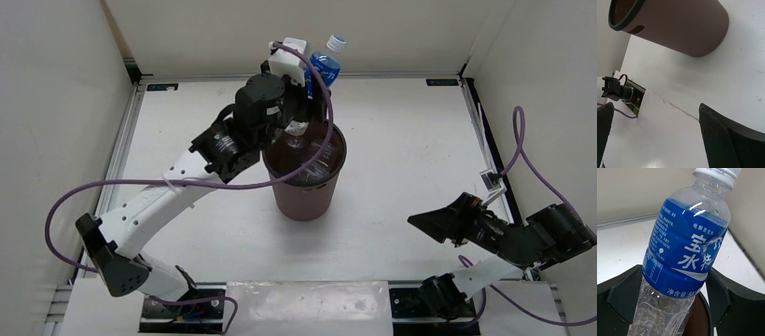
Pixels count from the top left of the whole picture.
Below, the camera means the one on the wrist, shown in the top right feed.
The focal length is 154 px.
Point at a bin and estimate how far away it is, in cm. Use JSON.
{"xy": [685, 25], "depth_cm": 32.1}
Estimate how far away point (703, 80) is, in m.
0.42
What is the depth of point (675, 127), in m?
0.47
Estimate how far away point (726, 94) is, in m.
0.36
